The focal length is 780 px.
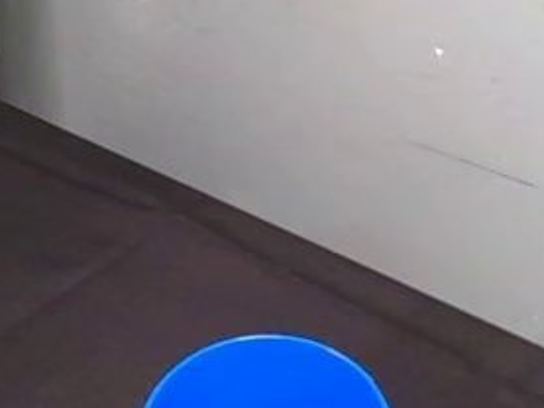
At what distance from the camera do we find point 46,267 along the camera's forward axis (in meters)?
0.438

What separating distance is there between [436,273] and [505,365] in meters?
0.355

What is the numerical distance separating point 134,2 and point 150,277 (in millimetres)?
498

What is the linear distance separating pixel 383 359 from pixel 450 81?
0.342m

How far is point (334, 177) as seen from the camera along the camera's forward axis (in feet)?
2.574

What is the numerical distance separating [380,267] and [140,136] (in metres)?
0.336

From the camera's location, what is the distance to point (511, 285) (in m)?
0.711

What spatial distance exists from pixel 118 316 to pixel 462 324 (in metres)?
0.186

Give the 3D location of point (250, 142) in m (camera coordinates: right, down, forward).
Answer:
(-0.024, -0.066, 0.833)

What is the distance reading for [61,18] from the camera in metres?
0.934

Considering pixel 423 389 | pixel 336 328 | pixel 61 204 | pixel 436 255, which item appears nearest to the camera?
pixel 423 389

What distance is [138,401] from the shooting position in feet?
1.177

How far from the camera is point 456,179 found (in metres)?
0.703

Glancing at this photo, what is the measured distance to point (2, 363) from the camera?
1.216 ft

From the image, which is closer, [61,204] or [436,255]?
[61,204]

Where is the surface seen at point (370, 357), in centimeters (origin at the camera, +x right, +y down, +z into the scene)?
(5.0, 7.9, 39.8)

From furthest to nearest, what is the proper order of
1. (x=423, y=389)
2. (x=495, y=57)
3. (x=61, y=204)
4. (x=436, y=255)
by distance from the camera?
(x=436, y=255) → (x=495, y=57) → (x=61, y=204) → (x=423, y=389)

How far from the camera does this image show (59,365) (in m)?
0.373

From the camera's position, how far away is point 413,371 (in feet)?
1.289

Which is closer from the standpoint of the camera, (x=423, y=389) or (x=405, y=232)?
(x=423, y=389)

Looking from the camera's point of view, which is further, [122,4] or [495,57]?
[122,4]

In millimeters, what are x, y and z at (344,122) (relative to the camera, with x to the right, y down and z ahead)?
(68, -77, 750)

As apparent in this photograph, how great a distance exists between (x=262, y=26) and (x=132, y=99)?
8.81 inches
